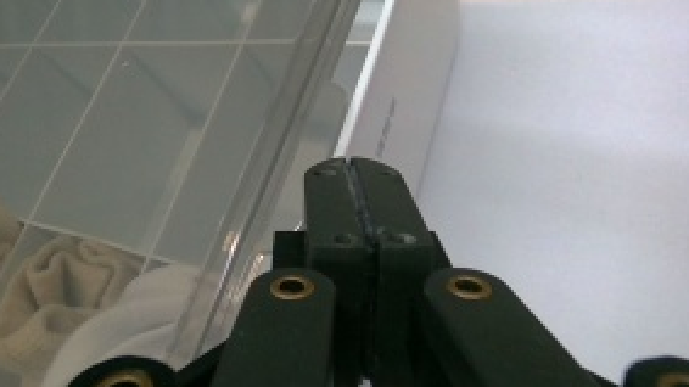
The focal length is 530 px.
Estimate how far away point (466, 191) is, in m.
0.188
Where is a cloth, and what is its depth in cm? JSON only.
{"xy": [71, 278], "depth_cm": 16.0}
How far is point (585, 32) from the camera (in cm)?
19.8
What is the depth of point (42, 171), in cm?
20.4
